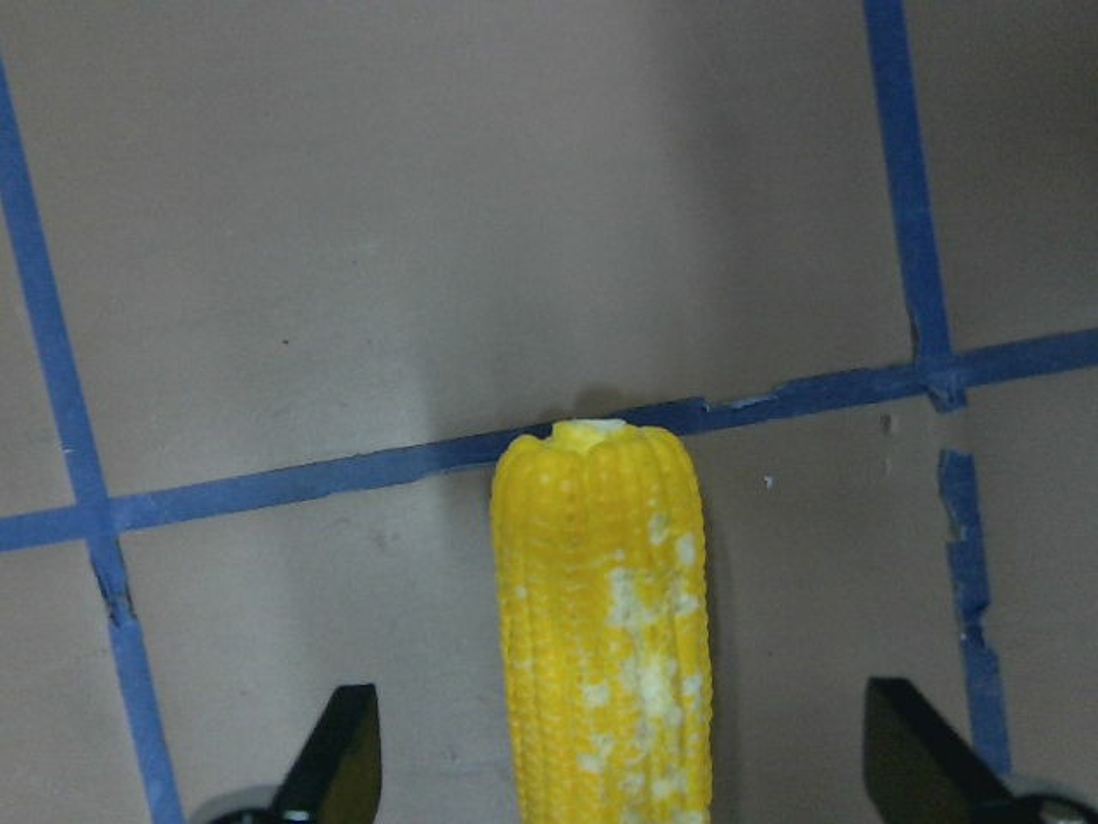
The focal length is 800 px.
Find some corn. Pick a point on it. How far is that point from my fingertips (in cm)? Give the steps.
Where the fingertips would meet: at (615, 700), depth: about 16.0 cm
Corn: at (596, 505), depth: about 17.6 cm
Forward = object depth - fingertip depth = 17.6 - 16.0 = 1.6 cm
Right of the fingertips: about -0.3 cm
Down from the fingertips: about -3.7 cm
Total distance = sqrt(forward^2 + right^2 + down^2) = sqrt(1.6^2 + (-0.3)^2 + (-3.7)^2) = 4.0 cm
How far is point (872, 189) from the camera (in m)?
0.21
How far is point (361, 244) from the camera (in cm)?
21.6
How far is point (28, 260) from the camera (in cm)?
22.0
